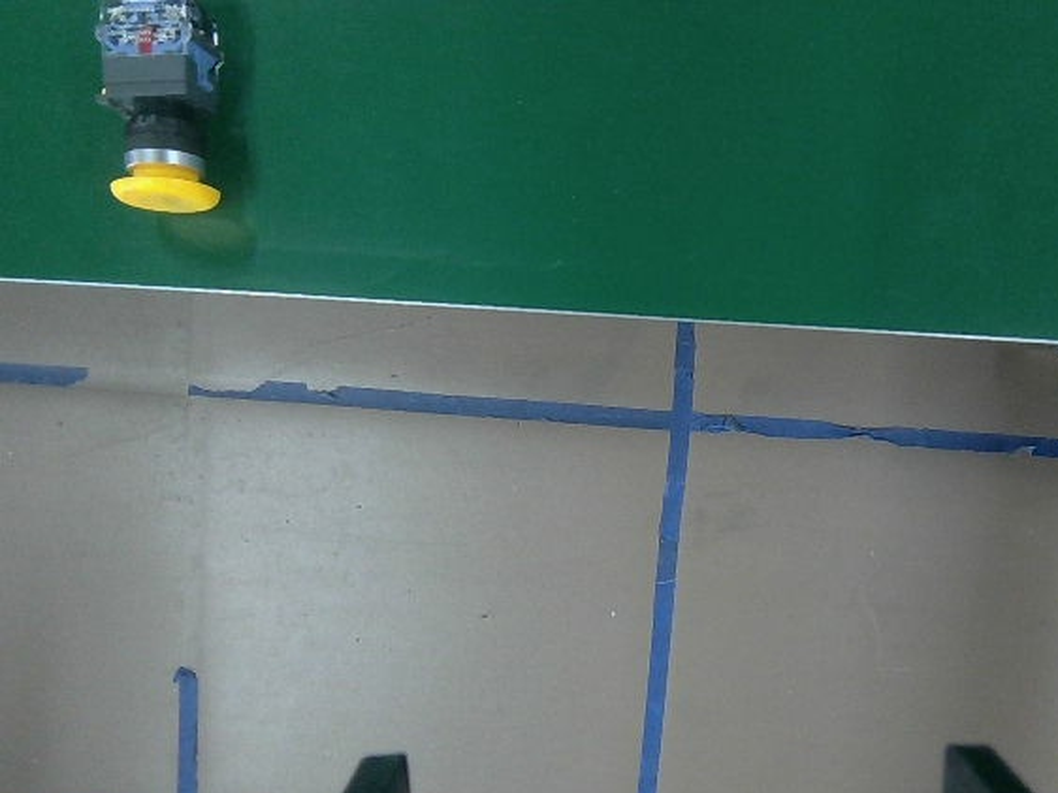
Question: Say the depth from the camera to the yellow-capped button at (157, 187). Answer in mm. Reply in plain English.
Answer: The camera is separated from the yellow-capped button at (157, 187) by 340 mm.

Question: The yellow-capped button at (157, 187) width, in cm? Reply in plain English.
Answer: The span of the yellow-capped button at (157, 187) from edge to edge is 1.9 cm.

